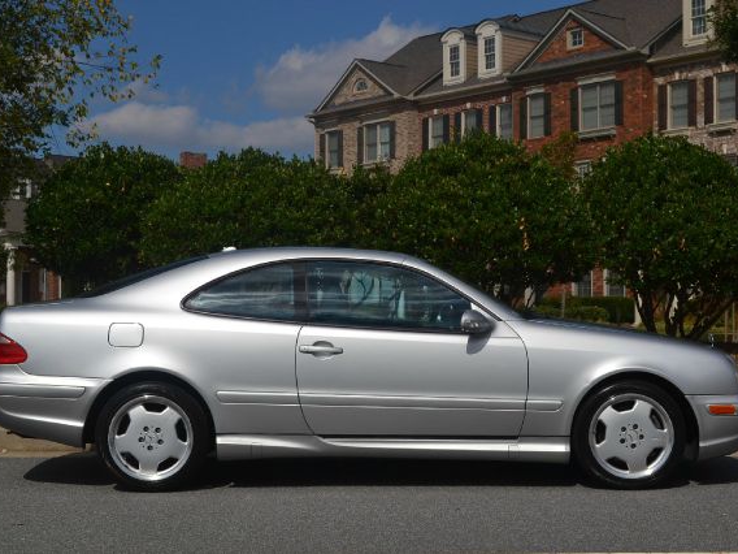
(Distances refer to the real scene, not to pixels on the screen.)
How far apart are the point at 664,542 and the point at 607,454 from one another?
1380 millimetres

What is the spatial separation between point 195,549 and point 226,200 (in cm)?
1728

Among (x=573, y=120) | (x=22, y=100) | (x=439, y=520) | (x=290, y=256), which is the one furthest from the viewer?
(x=573, y=120)

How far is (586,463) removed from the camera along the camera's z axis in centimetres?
675

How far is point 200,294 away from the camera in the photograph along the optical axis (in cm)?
691

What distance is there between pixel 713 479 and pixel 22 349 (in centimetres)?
446

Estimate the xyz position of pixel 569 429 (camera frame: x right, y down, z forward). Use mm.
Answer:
(1217, 926, 6765)

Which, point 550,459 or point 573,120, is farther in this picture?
point 573,120

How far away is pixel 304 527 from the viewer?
5819mm

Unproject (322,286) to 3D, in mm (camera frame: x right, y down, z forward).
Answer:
(-287, 61, 6955)

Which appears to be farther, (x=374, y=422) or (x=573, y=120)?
(x=573, y=120)

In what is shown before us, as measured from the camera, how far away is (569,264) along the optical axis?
22.1 meters

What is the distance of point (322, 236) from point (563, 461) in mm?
16615

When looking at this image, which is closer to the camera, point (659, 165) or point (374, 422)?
point (374, 422)

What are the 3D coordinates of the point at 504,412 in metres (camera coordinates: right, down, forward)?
(0.82, 0.82, 6.72)

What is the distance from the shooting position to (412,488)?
6983 mm

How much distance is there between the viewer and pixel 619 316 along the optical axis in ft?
128

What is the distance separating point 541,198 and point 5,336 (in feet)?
52.1

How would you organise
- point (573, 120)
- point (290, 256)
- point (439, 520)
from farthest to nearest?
1. point (573, 120)
2. point (290, 256)
3. point (439, 520)

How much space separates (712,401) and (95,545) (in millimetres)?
3753

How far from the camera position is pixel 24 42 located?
19057 mm

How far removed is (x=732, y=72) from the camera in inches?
1494

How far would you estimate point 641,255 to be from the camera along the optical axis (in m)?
21.5
